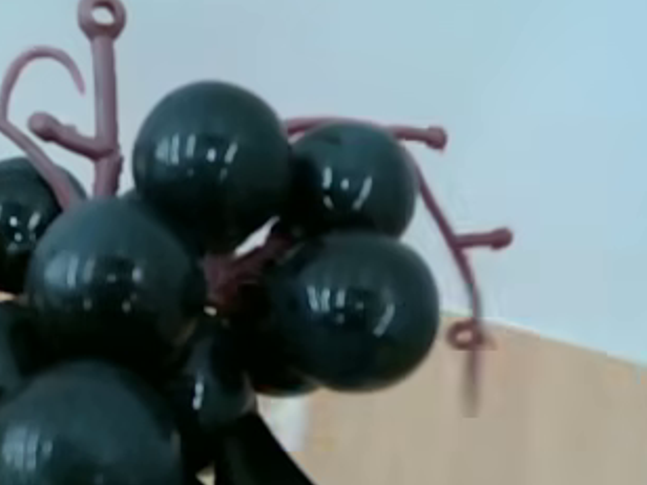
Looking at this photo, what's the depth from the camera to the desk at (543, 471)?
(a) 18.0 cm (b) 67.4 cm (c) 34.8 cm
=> (c) 34.8 cm
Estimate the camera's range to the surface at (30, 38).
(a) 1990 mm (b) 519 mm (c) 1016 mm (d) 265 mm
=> (d) 265 mm
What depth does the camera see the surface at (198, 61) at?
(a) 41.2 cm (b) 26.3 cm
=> (b) 26.3 cm
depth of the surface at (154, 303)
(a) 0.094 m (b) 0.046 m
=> (a) 0.094 m
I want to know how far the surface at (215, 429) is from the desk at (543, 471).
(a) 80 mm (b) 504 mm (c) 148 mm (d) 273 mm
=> (d) 273 mm
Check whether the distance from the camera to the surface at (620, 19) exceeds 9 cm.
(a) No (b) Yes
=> (b) Yes
